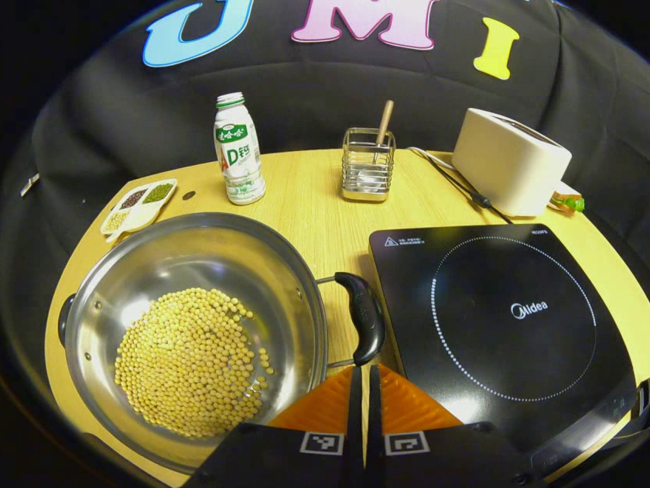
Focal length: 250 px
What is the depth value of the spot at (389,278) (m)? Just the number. 0.207
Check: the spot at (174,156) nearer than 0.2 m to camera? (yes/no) No.
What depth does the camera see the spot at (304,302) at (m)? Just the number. 0.193
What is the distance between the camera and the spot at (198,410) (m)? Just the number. 0.158
